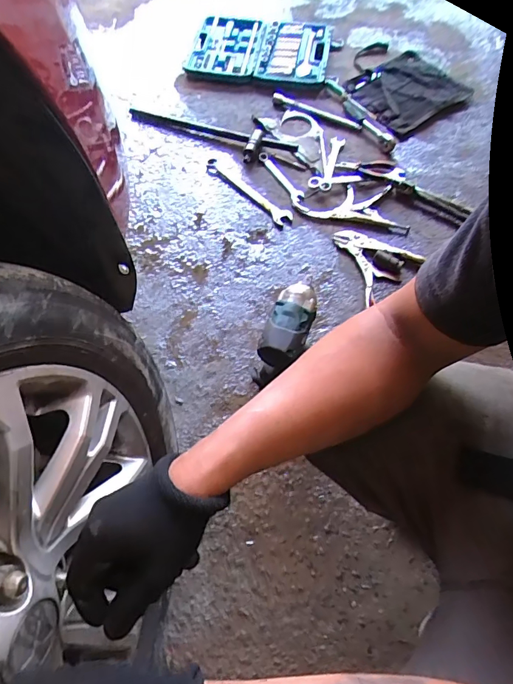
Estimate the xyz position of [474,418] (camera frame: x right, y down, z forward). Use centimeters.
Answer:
(20.2, 7.1, 40.4)

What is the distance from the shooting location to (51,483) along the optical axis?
1.218ft

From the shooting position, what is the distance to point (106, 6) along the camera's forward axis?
1.25 metres

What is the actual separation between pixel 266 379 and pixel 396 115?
78.1 cm

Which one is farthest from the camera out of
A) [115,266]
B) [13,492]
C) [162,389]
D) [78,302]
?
[162,389]

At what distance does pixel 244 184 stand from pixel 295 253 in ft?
0.74

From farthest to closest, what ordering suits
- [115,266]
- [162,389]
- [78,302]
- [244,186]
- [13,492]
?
[244,186] > [162,389] > [115,266] > [78,302] > [13,492]

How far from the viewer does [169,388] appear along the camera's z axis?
0.81 metres

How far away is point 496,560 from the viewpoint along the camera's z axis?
0.36m

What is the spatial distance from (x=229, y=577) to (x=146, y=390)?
0.38 meters

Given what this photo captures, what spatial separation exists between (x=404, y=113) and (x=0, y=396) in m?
1.13

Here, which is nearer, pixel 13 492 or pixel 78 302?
pixel 13 492

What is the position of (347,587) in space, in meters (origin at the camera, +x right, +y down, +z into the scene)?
(0.138, 0.372, 0.662)

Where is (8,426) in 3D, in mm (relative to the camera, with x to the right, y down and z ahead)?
(-169, 58, 298)

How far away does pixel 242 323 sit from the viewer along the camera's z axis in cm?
85.9

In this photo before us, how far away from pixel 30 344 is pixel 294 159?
2.872 ft

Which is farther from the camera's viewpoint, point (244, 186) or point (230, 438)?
point (244, 186)

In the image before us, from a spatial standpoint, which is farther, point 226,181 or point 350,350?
point 226,181

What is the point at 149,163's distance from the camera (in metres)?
1.05

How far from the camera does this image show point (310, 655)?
1.921 ft

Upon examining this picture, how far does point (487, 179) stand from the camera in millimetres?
1015

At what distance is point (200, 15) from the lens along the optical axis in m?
1.44

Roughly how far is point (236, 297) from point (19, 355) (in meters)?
0.60
